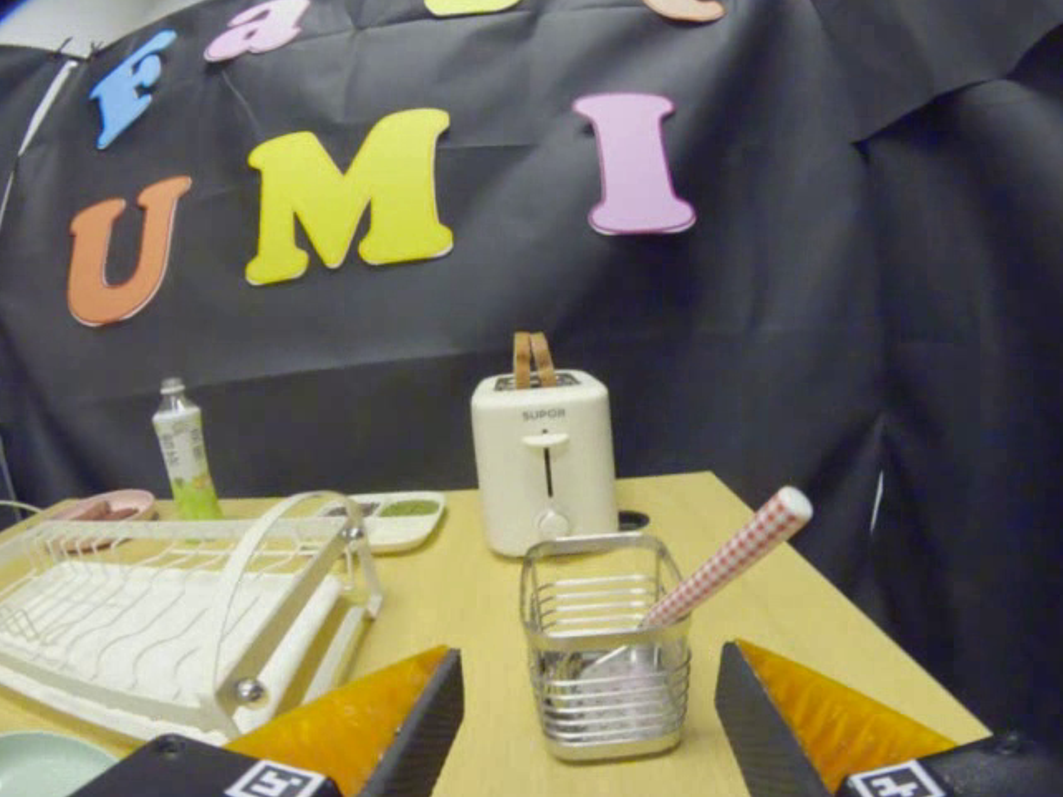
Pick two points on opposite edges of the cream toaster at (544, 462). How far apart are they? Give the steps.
True size: about 11.6 cm
Edge pixels: (476, 468), (612, 457)
Size in pixels = sqrt((612 - 476)^2 + (468 - 457)^2) = 136 px
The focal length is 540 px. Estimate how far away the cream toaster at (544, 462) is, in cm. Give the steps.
Depth = focal length * true size / size in pixels = 540 * 11.6 / 136 = 46.1 cm
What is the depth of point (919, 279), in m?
0.686
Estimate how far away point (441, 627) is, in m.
0.356
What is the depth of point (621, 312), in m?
0.773
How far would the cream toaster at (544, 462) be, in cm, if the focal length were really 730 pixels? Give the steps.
Depth = focal length * true size / size in pixels = 730 * 11.6 / 136 = 62.3 cm
